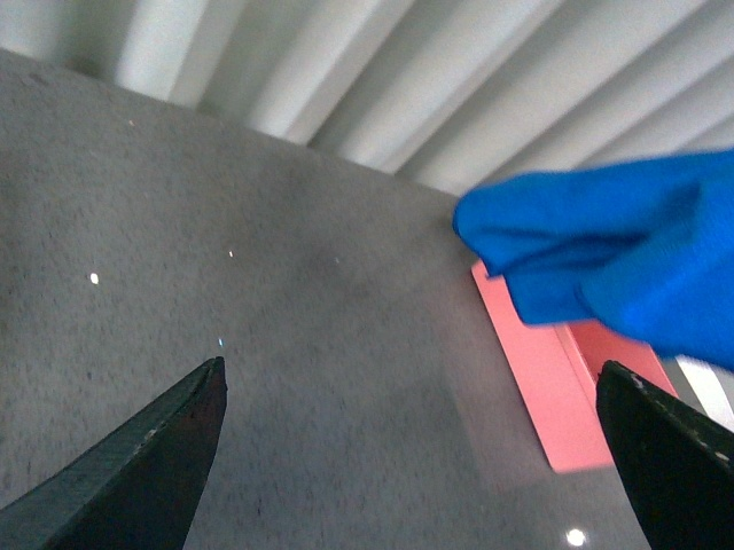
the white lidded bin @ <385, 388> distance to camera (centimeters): can't see any white lidded bin
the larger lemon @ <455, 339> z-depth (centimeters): not in view
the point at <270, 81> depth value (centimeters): 53.5
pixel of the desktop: <286, 344>
